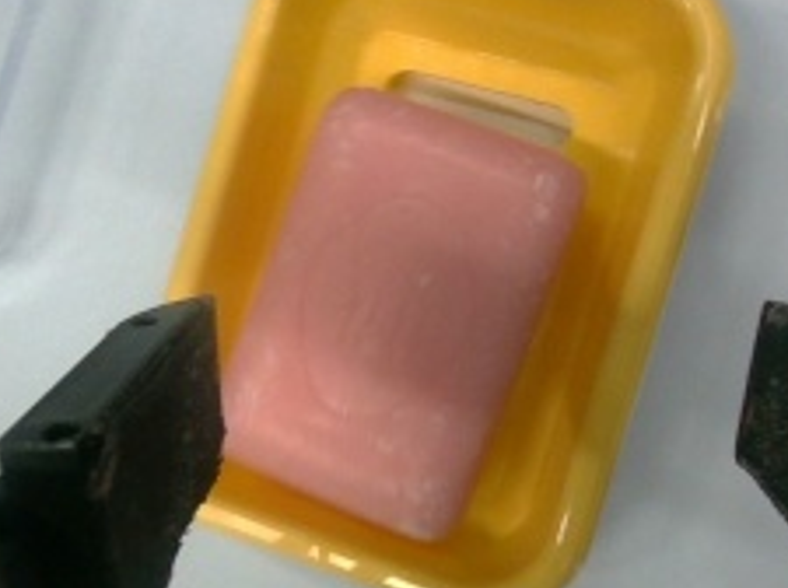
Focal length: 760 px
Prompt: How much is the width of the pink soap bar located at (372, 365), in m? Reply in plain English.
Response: The pink soap bar located at (372, 365) is roughly 0.050 meters across.

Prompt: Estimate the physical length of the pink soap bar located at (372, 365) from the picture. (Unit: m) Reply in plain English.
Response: The longest visible dimension of the pink soap bar located at (372, 365) is 0.075 meters.

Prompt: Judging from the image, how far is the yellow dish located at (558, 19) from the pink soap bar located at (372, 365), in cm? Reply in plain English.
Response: The pink soap bar located at (372, 365) lies at a distance from the yellow dish located at (558, 19) of about 8.1 centimeters.

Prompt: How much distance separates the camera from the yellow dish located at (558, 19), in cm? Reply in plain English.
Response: The yellow dish located at (558, 19) is at a depth of 15.6 centimeters.

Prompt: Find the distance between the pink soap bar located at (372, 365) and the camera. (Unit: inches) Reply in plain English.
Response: The pink soap bar located at (372, 365) lies at roughly 5.5 inches from the camera.

